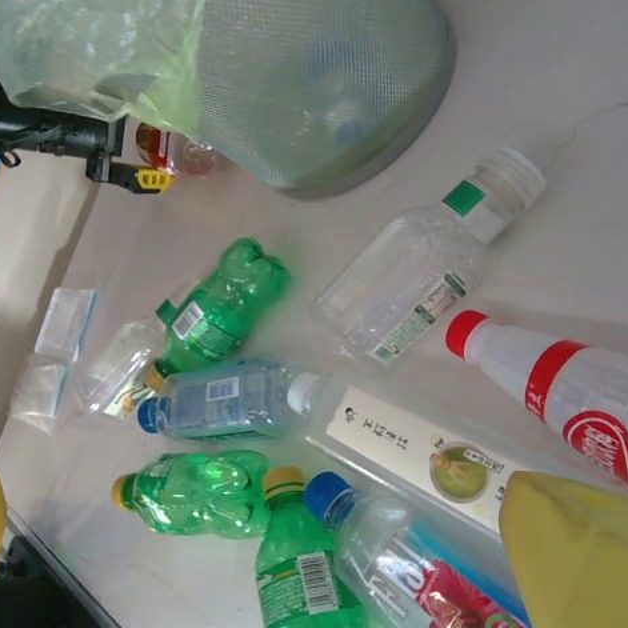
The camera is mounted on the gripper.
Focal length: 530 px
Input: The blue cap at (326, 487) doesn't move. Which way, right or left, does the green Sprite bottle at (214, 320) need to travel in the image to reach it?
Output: right
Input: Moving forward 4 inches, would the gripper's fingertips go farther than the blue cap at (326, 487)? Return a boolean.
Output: false
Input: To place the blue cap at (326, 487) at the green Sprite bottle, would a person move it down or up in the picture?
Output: up
